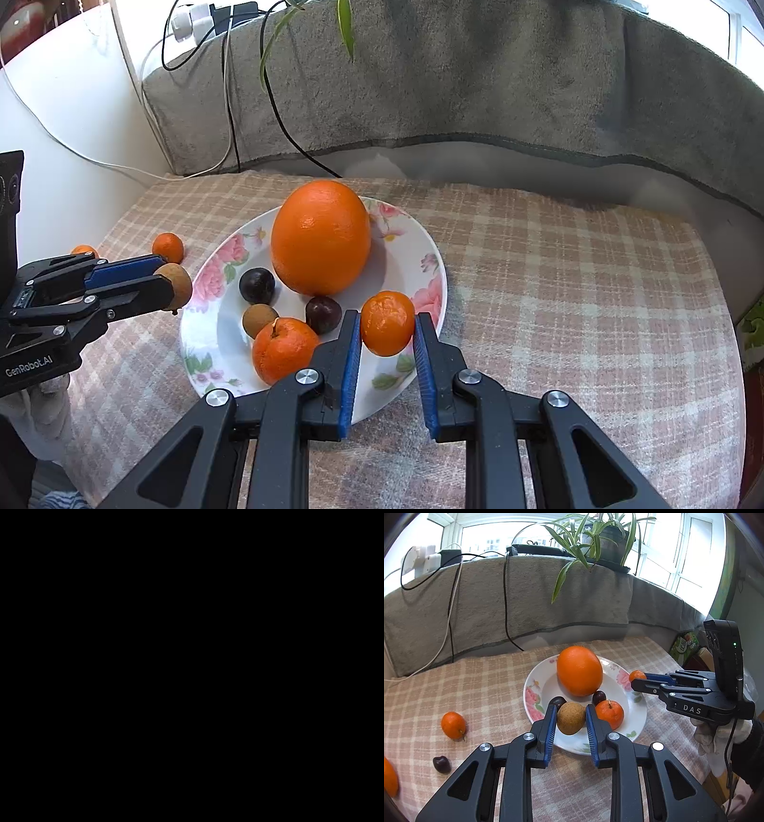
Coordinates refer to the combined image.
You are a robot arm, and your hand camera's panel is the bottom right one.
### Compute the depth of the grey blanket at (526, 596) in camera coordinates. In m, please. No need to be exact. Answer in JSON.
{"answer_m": 0.25}

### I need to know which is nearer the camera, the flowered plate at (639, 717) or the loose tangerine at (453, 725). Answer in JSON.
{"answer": "loose tangerine"}

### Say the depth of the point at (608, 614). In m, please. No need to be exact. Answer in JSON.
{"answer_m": 0.33}

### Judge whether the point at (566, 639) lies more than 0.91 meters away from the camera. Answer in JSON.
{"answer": false}

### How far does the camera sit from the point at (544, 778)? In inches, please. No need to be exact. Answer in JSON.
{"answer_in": 5}

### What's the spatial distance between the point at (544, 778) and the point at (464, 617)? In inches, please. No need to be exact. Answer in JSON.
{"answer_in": 12}

